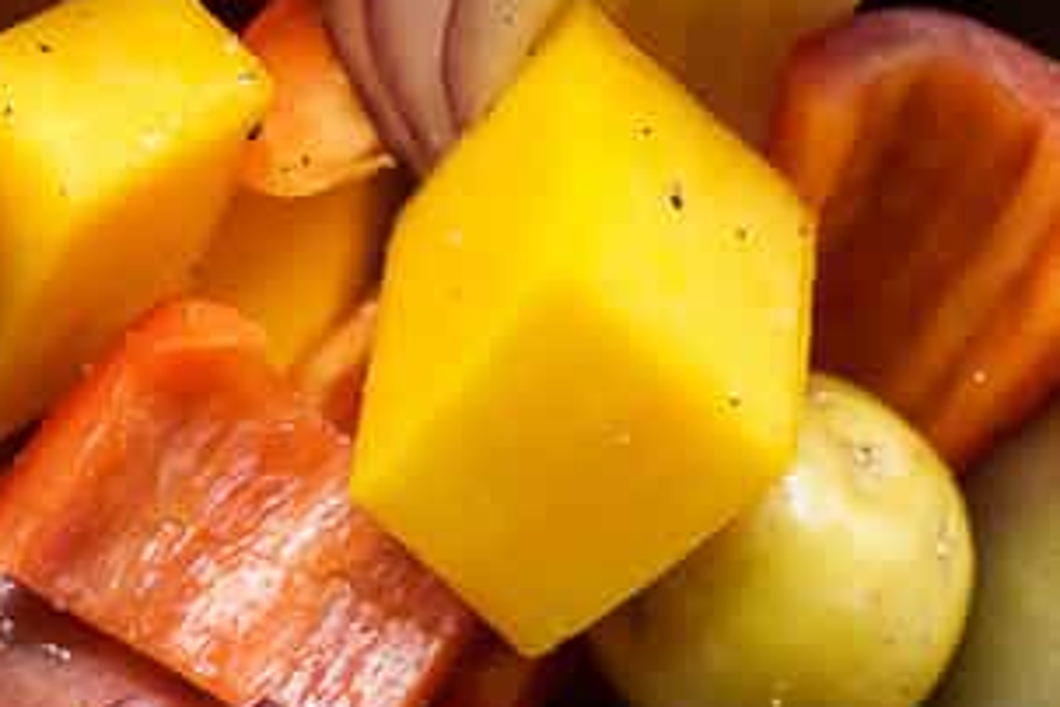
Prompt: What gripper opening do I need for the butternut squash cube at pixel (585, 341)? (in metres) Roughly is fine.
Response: Just about 0.03 metres.

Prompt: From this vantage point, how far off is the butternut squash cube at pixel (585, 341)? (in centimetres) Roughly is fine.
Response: Around 37 centimetres.

